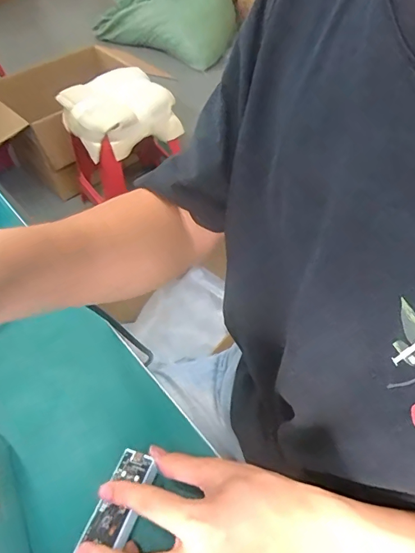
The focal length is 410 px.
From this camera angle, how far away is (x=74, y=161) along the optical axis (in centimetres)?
158.8

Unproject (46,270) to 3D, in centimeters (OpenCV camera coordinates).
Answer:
(-9.4, -0.5, 25.2)

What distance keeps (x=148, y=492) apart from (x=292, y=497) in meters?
0.101

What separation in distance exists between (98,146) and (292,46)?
115.8cm

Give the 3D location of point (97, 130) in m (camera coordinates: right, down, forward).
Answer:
(-0.325, -0.438, 1.228)

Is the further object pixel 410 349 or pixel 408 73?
pixel 410 349

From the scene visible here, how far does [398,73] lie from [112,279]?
0.736 feet

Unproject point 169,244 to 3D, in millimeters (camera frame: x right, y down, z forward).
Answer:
(-31, -28, 355)

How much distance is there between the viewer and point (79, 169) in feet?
5.144

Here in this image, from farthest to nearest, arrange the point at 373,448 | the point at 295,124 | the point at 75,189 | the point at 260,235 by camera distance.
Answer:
the point at 75,189 → the point at 260,235 → the point at 373,448 → the point at 295,124

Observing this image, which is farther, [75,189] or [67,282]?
[75,189]

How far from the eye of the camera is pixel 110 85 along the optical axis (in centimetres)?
127.1

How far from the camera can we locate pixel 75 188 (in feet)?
5.549

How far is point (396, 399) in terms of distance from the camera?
0.844 ft

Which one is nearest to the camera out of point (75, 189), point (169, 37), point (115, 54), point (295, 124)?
point (295, 124)

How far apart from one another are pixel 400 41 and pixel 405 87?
23mm

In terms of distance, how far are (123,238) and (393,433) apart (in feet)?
0.744

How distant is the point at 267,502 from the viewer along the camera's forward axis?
0.296 meters

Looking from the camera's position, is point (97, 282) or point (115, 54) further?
point (115, 54)

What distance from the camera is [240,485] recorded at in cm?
30.4

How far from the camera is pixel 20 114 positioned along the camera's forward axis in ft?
4.883

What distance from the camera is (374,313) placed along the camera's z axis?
247 millimetres

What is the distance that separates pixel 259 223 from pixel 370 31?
158 mm
